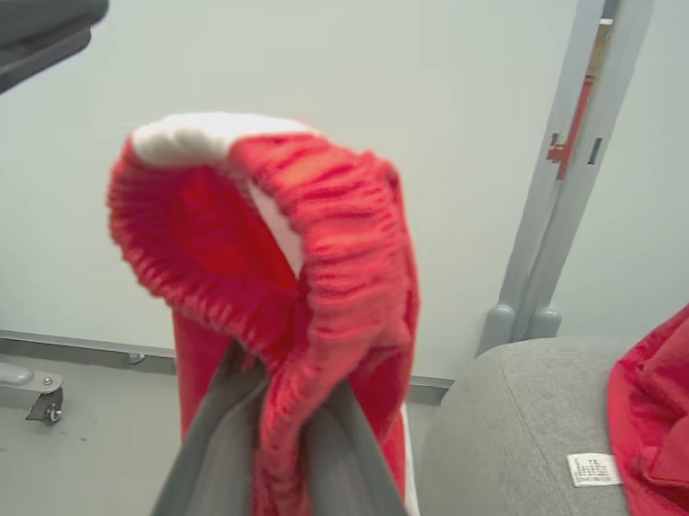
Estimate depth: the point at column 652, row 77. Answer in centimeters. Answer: It's 62.5 centimetres away.
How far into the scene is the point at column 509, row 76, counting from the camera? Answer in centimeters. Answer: The depth is 62.3 centimetres.
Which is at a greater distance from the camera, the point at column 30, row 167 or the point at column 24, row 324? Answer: The point at column 24, row 324 is farther.
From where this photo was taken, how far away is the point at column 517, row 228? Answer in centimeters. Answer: The camera is 70.7 centimetres from the point at column 517, row 228.
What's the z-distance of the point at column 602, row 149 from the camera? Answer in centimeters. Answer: Roughly 66.1 centimetres from the viewpoint.
